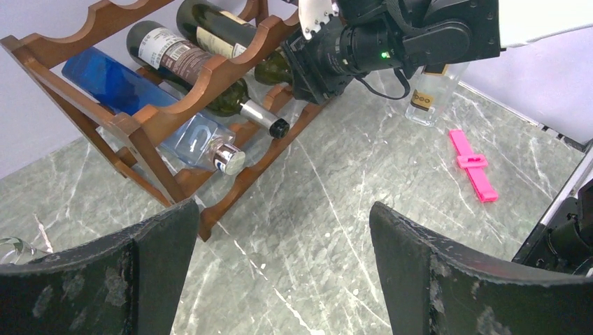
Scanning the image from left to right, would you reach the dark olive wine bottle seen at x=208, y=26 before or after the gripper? Before
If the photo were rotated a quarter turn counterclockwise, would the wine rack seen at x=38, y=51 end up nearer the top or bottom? Bottom
